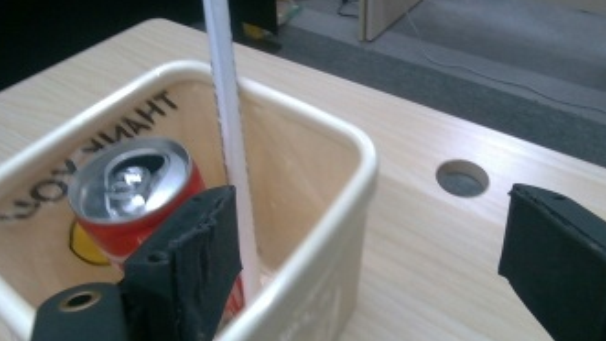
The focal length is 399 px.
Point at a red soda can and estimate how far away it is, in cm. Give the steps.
Location: (134, 187)
Endpoints: (87, 230), (178, 145)
Apparent span = √((178 − 87)² + (230 − 145)²) = 125 px
True span ≈ 5.5 cm
Depth = focal length × true span ÷ apparent span = 399 × 5.5 ÷ 125 = 17.6 cm
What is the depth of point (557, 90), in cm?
159.8
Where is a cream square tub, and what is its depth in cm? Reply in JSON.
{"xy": [313, 263], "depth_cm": 16.2}
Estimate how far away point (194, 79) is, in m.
0.253
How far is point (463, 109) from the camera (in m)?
1.522
